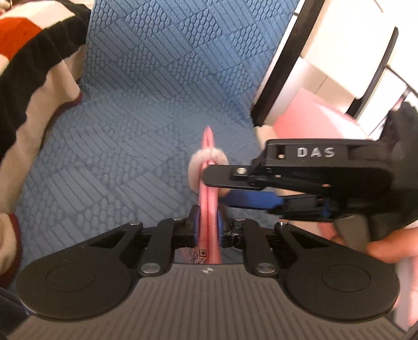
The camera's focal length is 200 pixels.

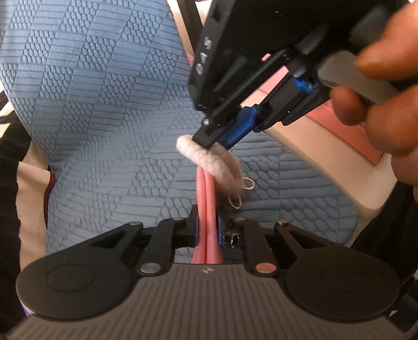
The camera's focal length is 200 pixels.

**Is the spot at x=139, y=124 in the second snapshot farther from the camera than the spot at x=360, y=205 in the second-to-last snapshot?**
yes

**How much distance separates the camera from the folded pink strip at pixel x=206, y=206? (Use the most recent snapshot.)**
about 128 mm

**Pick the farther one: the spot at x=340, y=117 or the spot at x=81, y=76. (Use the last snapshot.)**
the spot at x=81, y=76

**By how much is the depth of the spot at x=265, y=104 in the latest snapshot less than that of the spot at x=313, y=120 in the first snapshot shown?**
185 mm

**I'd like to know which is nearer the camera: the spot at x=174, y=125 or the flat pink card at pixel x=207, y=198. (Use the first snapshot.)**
the flat pink card at pixel x=207, y=198

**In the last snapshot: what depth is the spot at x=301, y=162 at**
about 203 mm

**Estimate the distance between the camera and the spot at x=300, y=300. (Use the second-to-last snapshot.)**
about 41 mm

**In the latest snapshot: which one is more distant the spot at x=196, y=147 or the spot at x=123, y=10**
the spot at x=123, y=10

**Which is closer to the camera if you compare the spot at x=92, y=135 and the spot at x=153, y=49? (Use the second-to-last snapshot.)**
the spot at x=92, y=135

